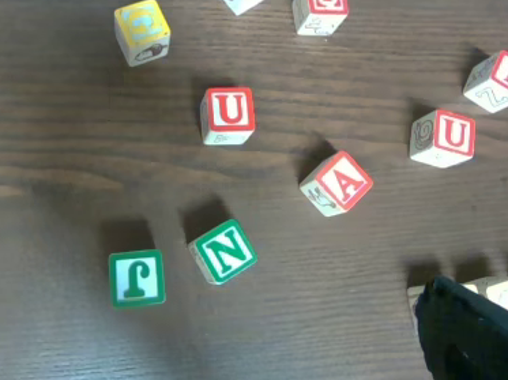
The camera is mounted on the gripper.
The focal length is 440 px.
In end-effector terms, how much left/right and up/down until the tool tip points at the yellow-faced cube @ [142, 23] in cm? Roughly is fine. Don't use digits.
Four centimetres left, two centimetres up.
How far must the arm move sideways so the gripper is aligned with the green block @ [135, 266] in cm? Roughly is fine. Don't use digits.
Four centimetres left.
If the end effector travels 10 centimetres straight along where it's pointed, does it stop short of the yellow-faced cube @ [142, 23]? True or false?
True.
